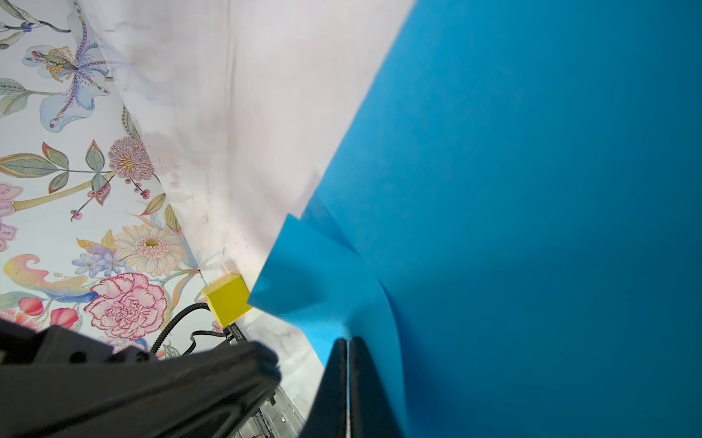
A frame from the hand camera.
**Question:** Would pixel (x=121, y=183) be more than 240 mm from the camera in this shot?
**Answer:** yes

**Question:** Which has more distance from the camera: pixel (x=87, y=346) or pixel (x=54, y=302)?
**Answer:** pixel (x=54, y=302)

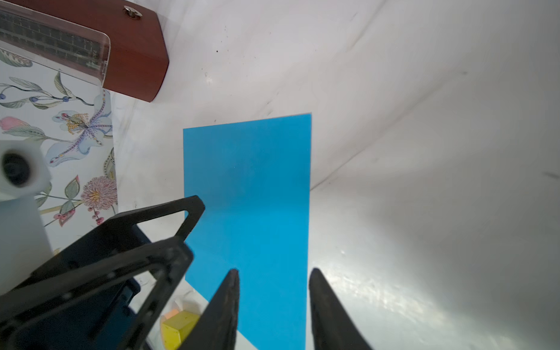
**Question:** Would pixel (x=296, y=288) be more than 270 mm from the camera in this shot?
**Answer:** no

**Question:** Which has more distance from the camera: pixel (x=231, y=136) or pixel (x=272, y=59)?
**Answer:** pixel (x=231, y=136)

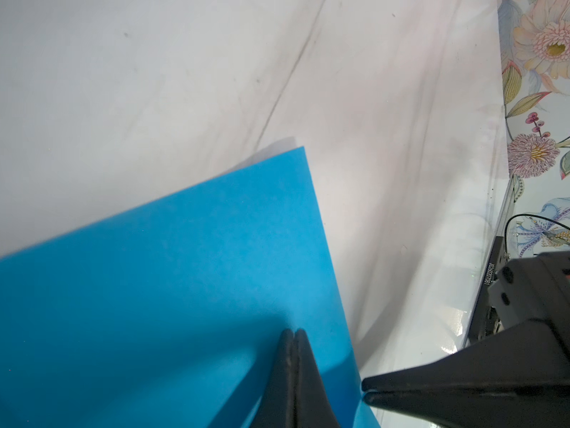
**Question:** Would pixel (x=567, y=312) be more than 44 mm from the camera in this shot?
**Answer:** yes

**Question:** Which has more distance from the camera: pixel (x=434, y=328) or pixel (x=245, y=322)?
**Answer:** pixel (x=434, y=328)

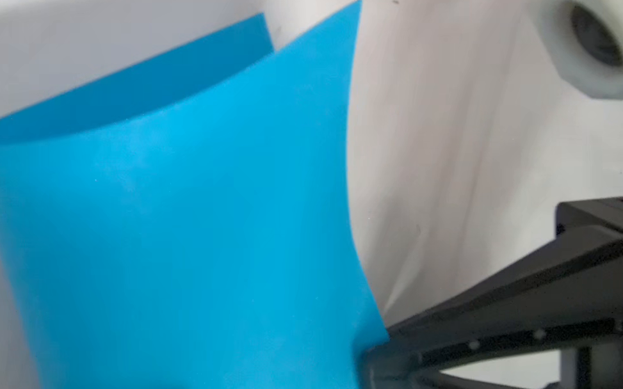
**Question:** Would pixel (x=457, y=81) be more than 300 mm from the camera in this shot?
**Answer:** no

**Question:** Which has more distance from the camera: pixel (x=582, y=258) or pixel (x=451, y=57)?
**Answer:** pixel (x=451, y=57)

